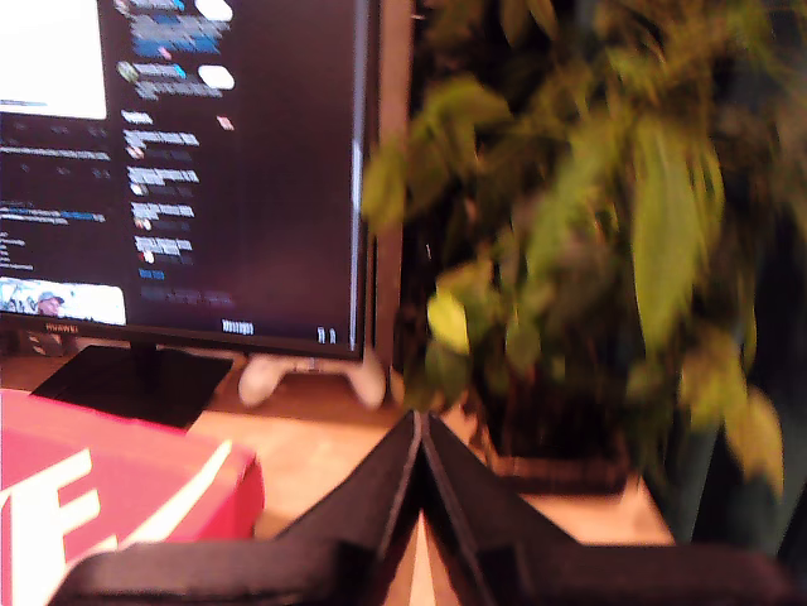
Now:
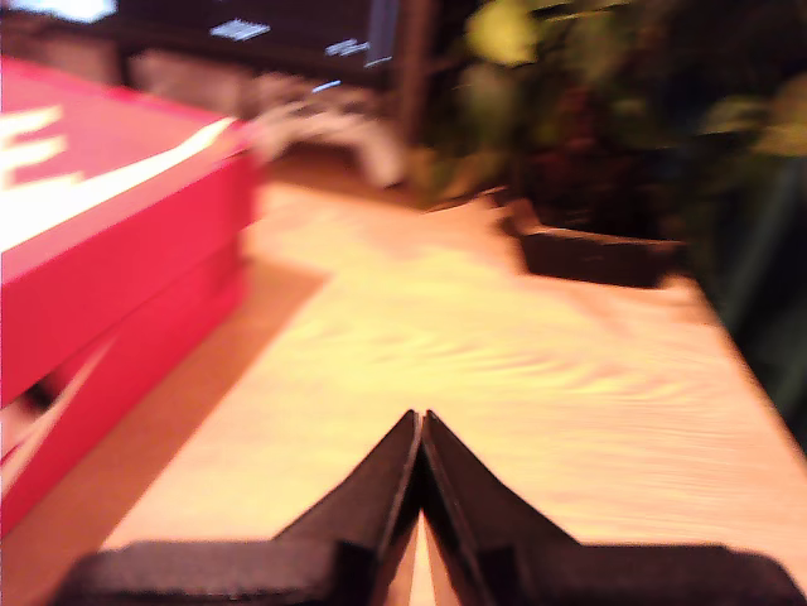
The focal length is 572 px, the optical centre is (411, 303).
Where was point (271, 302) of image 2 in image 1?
hidden
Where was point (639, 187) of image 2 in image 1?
[589, 407]
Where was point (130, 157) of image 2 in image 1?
[159, 500]
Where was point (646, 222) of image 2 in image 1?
[600, 436]
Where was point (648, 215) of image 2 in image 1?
[601, 429]
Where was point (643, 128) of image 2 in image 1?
[578, 380]
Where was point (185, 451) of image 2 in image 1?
out of view
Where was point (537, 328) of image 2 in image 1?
hidden
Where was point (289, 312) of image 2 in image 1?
hidden
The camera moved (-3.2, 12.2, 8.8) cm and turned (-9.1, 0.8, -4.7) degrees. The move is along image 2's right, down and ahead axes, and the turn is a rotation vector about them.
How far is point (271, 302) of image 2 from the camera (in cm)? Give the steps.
In image 1: hidden, so can't triangulate
Depth by eye ~ 38.0 cm
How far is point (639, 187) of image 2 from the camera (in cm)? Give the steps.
In image 1: (589, 407)
Lens distortion: small
Corrected for the turn = (589, 407) rotated by (9.1, -0.8, 4.7) degrees = (572, 328)
Parallax in y = 328 - 187 = 141 px
Pixels from centre = 328 - 303 = 25 px
Depth = (focal length * move down - pixels from centre * move ahead) / parallax = (572 * 12.2 - 25 * 8.8) / 141 = (6978.4 - 220) / 141 = 6758.4 / 141 = 47.9 cm
